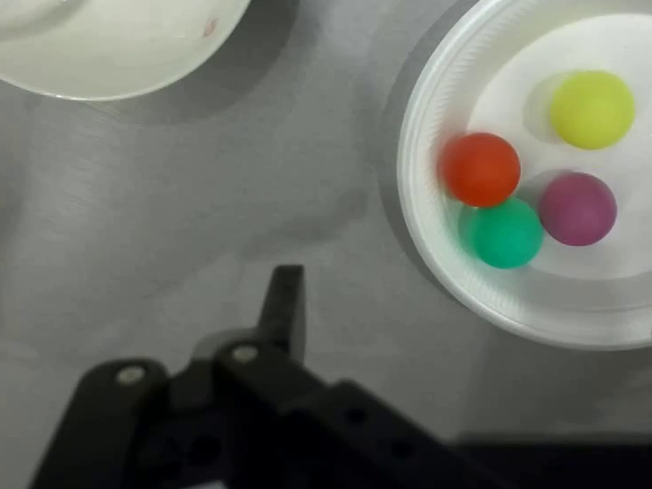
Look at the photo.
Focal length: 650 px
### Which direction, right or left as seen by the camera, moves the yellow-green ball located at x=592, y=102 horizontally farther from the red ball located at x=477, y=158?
right

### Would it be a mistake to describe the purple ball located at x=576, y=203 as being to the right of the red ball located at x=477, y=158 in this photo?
no

